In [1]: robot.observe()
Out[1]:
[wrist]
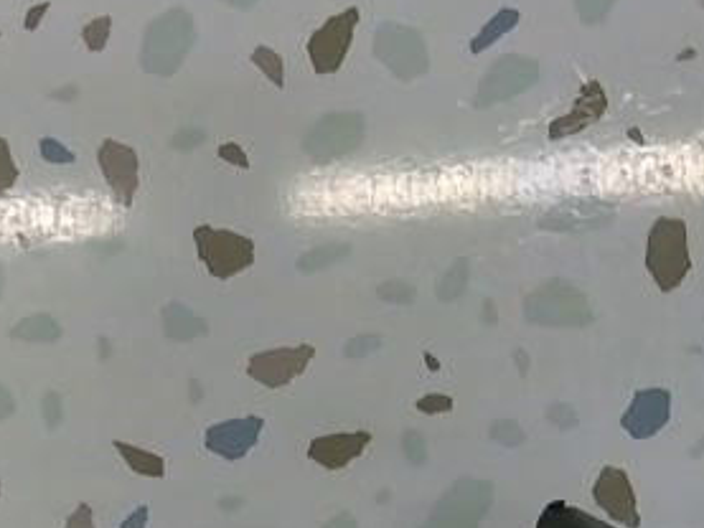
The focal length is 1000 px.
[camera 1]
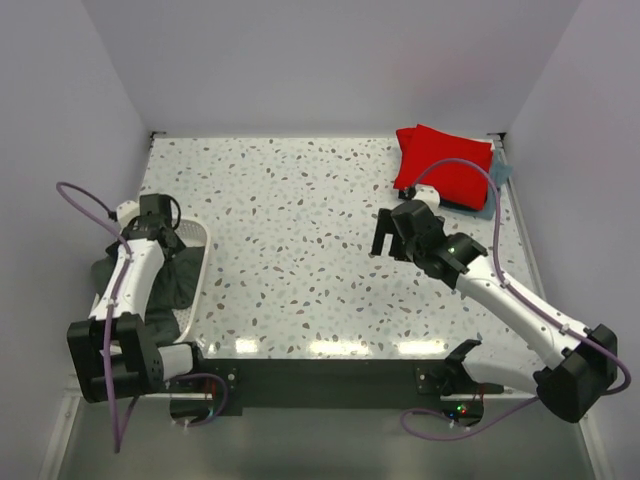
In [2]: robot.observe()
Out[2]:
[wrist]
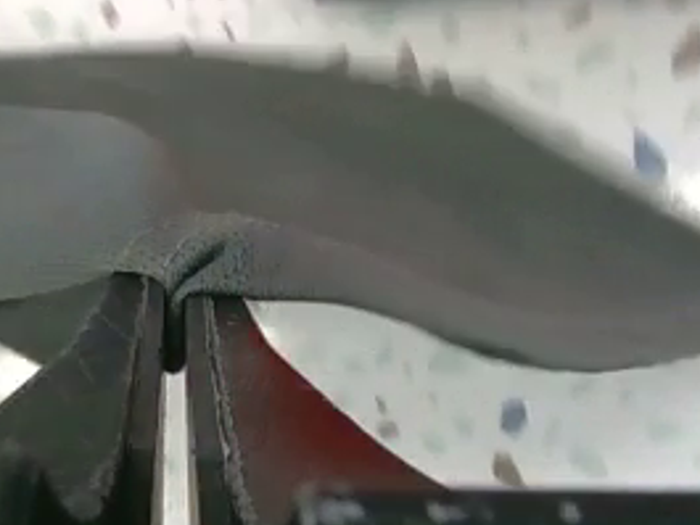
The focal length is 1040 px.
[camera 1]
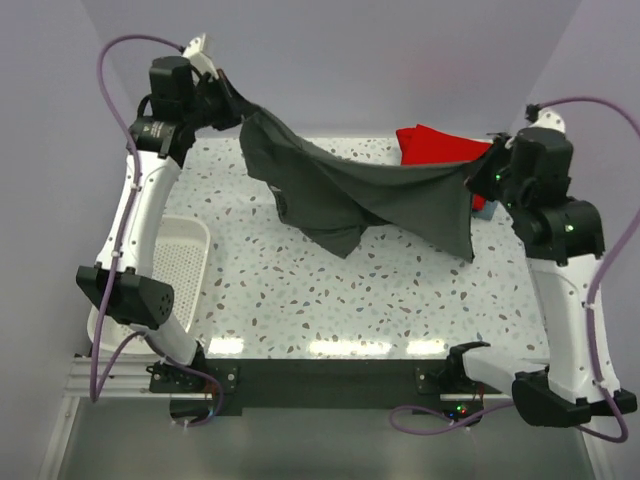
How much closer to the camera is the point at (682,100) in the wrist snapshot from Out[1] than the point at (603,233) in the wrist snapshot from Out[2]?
198 millimetres
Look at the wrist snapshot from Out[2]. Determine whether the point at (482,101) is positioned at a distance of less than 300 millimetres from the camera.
No
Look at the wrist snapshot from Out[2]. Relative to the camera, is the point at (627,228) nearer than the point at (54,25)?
Yes
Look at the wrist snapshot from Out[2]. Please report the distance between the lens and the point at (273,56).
563 millimetres
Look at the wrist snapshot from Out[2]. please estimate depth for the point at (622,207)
505 millimetres
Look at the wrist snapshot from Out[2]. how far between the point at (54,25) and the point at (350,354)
268 millimetres
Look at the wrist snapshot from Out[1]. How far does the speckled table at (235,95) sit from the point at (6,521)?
151 millimetres
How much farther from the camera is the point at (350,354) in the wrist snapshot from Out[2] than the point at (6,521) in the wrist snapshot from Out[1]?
237 millimetres
